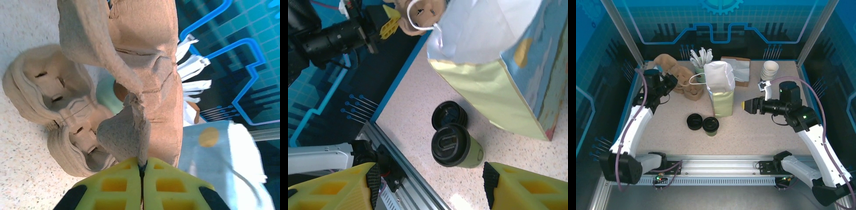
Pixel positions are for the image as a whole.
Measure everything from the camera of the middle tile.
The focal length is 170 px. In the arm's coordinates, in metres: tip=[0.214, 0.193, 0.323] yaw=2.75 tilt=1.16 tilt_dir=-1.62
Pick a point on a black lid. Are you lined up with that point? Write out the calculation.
Black lid: pixel (451, 144)
Where the gripper would land if lowered vertically: (541, 202)
Error right in the picture: about -0.105 m
Error up in the picture: about 0.099 m
Picture right, in the arm's axes = (cos(yaw), sin(yaw)) = (cos(2.75), sin(2.75)) = (-0.924, 0.382)
Picture up, in the arm's axes = (-sin(yaw), cos(yaw)) = (-0.382, -0.924)
Move = error right * picture right + error up * picture up = -0.105 * (-0.924, 0.382) + 0.099 * (-0.382, -0.924) = (0.059, -0.132) m
New position = tip + move = (0.214, 0.193) + (0.059, -0.132) = (0.273, 0.061) m
Distance to move = sqrt(0.059^2 + (-0.132)^2) = 0.145 m
Lined up (within 0.02 m)? 0.145 >= 0.02, so no
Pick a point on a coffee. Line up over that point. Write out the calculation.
Coffee: pixel (463, 151)
Where the gripper would land if lowered vertically: (541, 202)
Error right in the picture: about -0.085 m
Error up in the picture: about 0.083 m
Picture right, in the arm's axes = (cos(yaw), sin(yaw)) = (cos(2.75), sin(2.75)) = (-0.924, 0.382)
Picture up, in the arm's axes = (-sin(yaw), cos(yaw)) = (-0.382, -0.924)
Move = error right * picture right + error up * picture up = -0.085 * (-0.924, 0.382) + 0.083 * (-0.382, -0.924) = (0.047, -0.109) m
New position = tip + move = (0.214, 0.193) + (0.047, -0.109) = (0.261, 0.084) m
Distance to move = sqrt(0.047^2 + (-0.109)^2) = 0.119 m
Lined up before moving (within 0.02 m)? 0.119 >= 0.02, so no
